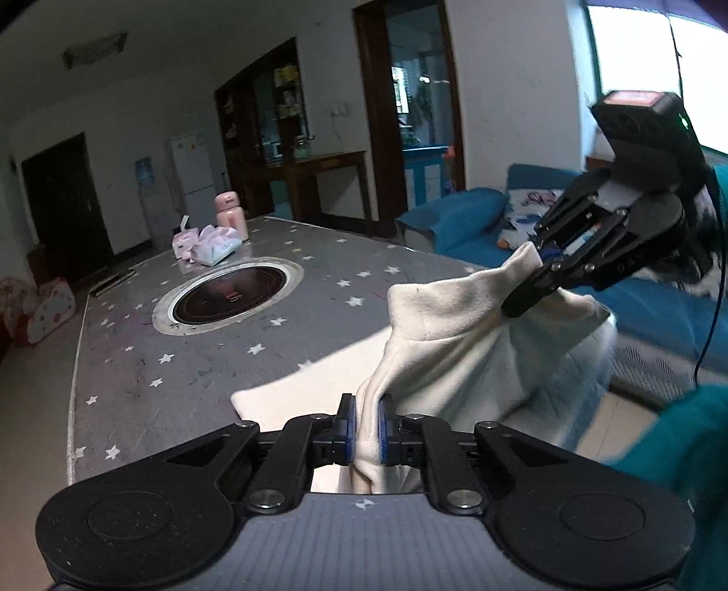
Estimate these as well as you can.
Are the camera and the spot at (x=119, y=306) separated by more than 0.47 m? Yes
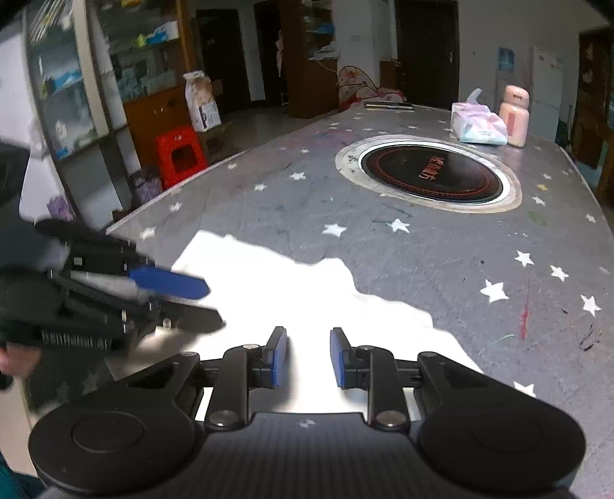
Are the camera and the spot at (x=298, y=112) separated by more than 1.9 m? Yes
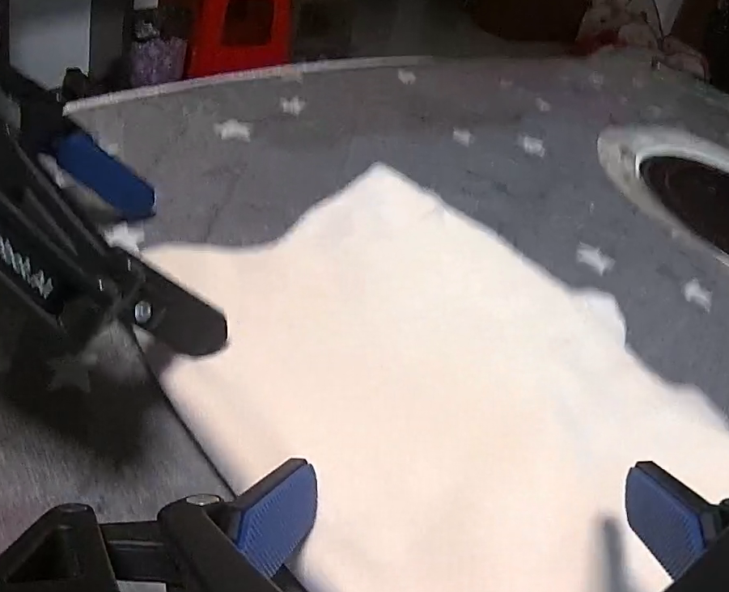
Are the camera and the spot at (x=149, y=192) separated by more than 0.1 m? Yes
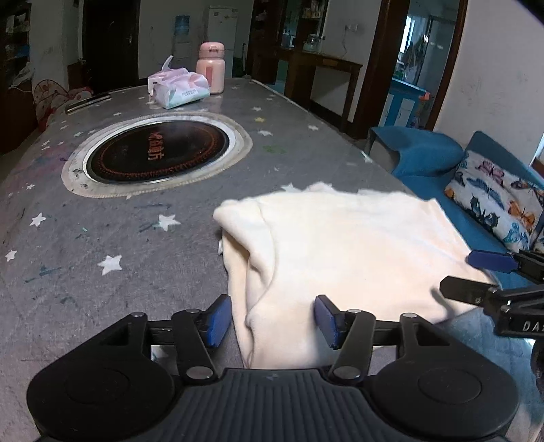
Are the camera and the spot at (x=118, y=226) separated by more than 0.5 m? No
